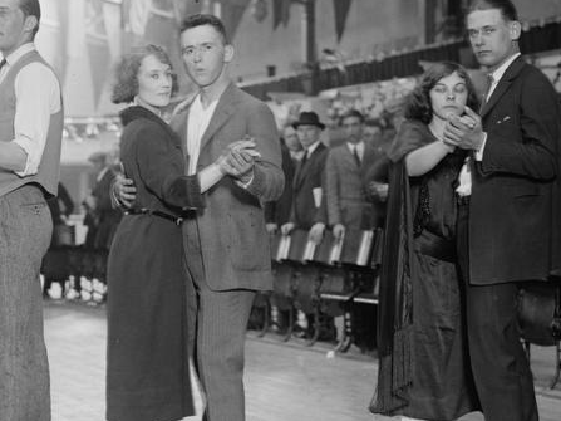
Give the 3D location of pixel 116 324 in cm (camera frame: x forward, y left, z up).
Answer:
(319, 51, -35)

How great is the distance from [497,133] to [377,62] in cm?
948

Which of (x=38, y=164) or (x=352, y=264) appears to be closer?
(x=38, y=164)

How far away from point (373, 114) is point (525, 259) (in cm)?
935

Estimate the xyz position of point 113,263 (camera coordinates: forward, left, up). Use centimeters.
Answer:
(323, 52, -16)

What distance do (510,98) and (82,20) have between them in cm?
1357

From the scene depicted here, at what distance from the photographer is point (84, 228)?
13.9 metres

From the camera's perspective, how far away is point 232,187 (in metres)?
3.10

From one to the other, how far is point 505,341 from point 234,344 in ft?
2.71

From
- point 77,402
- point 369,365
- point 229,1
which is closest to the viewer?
point 77,402

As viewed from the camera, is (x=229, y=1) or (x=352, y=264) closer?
(x=352, y=264)

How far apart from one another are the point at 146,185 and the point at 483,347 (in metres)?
1.14

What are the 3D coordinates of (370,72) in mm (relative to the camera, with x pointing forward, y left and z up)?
(12734, -1100, 1682)

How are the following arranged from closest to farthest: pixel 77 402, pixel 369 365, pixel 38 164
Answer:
pixel 38 164
pixel 77 402
pixel 369 365

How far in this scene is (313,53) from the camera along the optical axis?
17228mm

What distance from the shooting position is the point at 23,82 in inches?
120

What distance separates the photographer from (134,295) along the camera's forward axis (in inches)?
124

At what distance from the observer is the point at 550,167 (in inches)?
125

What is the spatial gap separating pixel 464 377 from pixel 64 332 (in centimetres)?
576

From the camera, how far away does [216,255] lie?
306cm

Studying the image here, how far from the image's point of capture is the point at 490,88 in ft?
11.0

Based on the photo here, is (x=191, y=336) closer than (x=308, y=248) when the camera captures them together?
Yes

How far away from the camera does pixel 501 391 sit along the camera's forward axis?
3.16m
